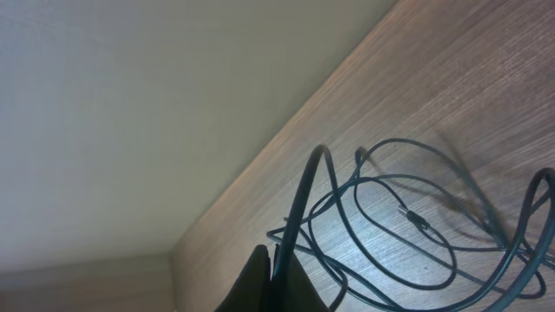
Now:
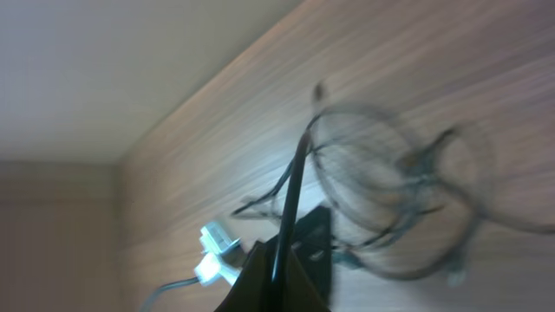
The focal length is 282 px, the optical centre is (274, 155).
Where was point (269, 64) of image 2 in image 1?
[304, 143]
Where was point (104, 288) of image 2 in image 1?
out of view
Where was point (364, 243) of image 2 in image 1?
out of view
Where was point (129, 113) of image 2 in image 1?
[178, 205]
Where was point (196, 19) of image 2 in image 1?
[230, 116]
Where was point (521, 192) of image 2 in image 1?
out of view
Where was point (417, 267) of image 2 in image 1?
out of view
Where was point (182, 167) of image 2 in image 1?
[233, 253]
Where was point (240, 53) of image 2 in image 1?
[274, 135]
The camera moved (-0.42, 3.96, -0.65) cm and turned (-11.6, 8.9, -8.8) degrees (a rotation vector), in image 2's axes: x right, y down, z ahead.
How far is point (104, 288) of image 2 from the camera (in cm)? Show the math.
In image 1: out of view, so can't triangulate
Depth by eye ≈ 77.9 cm
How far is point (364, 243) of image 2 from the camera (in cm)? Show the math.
In image 1: out of view, so can't triangulate
Depth by eye ≈ 35.2 cm
